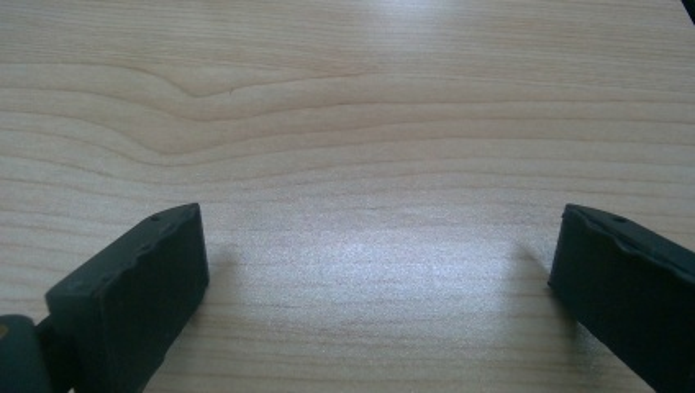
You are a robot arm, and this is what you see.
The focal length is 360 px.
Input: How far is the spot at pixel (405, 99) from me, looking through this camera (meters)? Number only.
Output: 0.122
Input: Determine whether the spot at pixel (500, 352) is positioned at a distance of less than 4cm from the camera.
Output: no
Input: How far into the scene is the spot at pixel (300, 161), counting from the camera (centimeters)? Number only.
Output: 11.1
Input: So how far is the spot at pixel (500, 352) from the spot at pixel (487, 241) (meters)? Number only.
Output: 0.029
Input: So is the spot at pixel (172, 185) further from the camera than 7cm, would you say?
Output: yes
